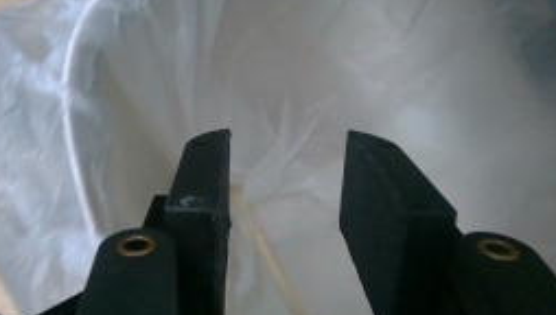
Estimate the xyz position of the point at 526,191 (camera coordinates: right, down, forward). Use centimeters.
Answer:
(11.7, 1.6, 23.6)

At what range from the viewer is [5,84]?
5.92 inches

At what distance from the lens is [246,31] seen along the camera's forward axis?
0.832ft

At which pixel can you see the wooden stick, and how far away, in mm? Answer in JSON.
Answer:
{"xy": [281, 278], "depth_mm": 361}

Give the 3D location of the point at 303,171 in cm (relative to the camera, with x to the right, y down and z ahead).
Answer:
(1.9, 1.1, 37.2)

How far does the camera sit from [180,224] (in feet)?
0.242

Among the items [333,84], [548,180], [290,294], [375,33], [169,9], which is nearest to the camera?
[169,9]

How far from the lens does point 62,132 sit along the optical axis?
0.147 meters

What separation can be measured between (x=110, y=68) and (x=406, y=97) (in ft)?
0.613

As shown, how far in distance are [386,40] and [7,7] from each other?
0.203 metres

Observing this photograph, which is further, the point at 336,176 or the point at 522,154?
the point at 336,176

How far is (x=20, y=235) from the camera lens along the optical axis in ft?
0.475

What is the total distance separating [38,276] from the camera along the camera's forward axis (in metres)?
0.140

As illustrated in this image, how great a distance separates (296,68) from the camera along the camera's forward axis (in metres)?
0.309

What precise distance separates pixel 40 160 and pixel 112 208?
0.092ft

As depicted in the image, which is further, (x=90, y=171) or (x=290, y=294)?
(x=290, y=294)

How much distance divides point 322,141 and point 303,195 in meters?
0.046

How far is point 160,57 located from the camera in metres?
0.195
